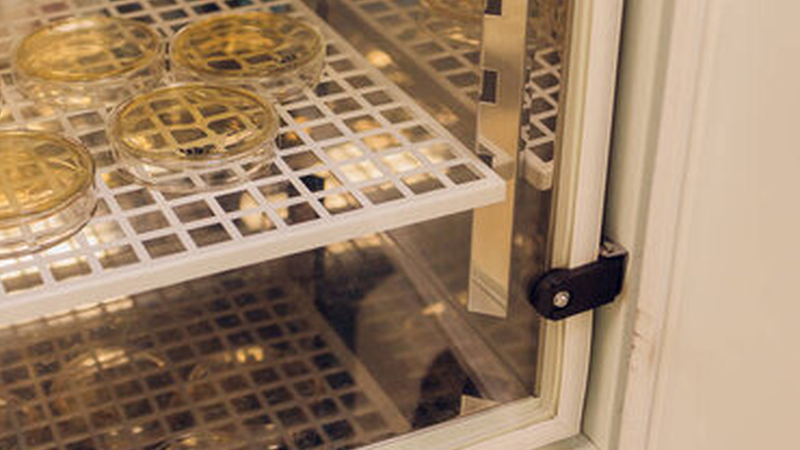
(1) distance the door latch @ (580, 284) and the metal grid shelf @ (130, 228)
(in millimeters)
Solution: 222 millimeters
(2) What's the camera depth reading for the petri dish @ (3, 193) (millimeters)?
Solution: 898 millimeters
(3) Taking 2000 millimeters as the threshold, is the metal grid shelf @ (130, 228) beyond it from the camera?
Solution: No
(4) What's the distance to the door latch @ (580, 284) from the camera position (millimeters)?
Solution: 884 millimeters
(5) Straight-line distance, point (182, 219) to the petri dish @ (3, 193) (millimeters)?
Solution: 91 millimeters
(6) What's the distance from my viewpoint to point (632, 24) (millimeters)?
Solution: 847 millimeters
